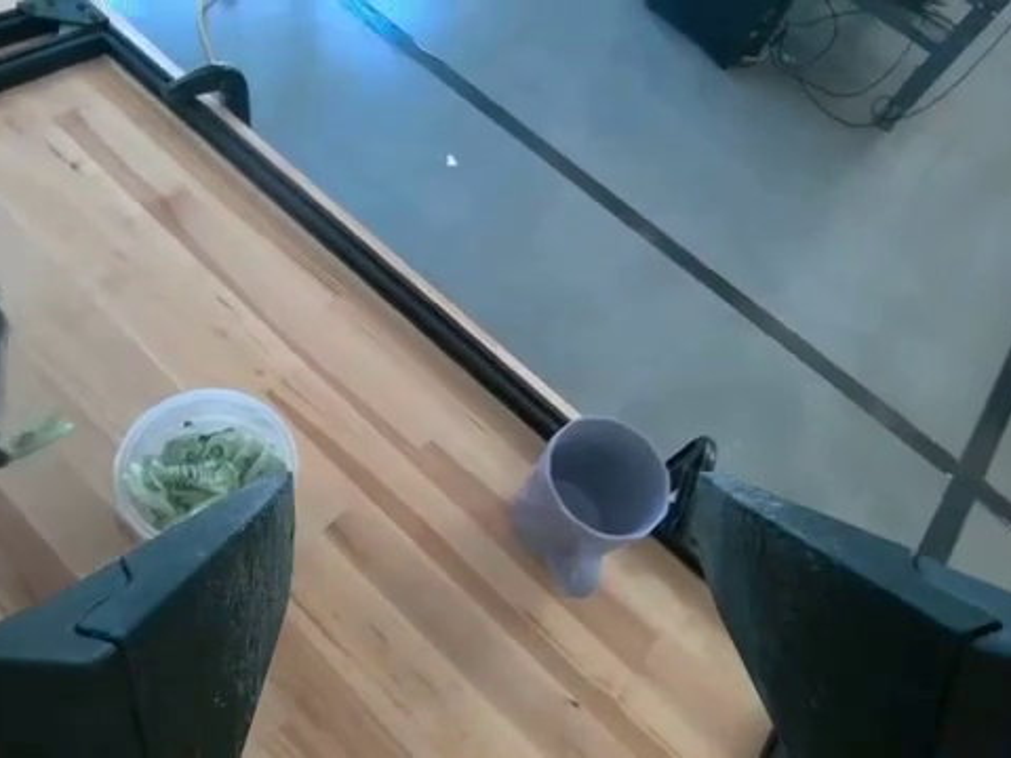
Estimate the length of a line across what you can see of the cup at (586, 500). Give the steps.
Physical size ≈ 11.3 cm
Edges: (534, 552), (646, 441)
Size in pixels = √((646 − 534)² + (552 − 441)²) = 158 px
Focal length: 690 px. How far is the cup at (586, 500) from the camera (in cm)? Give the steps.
Distance from the camera = focal length × physical size ÷ size in pixels = 690 × 11.3 ÷ 158 = 49.3 cm
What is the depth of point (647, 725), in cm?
47.5
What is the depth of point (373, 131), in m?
1.953
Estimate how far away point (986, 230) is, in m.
2.339
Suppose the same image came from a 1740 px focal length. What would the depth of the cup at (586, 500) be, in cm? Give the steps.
Distance from the camera = focal length × physical size ÷ size in pixels = 1740 × 11.3 ÷ 158 = 124.4 cm
